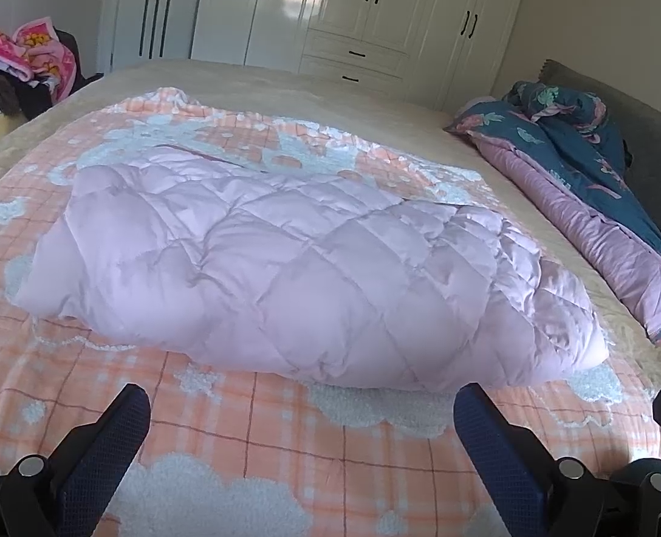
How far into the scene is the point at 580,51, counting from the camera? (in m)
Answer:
Roughly 1.78 m.
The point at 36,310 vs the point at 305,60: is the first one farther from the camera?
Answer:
no
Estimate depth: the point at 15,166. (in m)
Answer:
Somewhere near 0.44 m.
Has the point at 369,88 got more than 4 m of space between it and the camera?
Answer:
no
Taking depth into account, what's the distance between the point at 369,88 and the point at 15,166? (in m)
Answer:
Somewhere around 2.70 m.
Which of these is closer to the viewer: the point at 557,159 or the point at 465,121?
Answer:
The point at 557,159.
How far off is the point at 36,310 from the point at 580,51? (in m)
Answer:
I'd say 2.89 m.
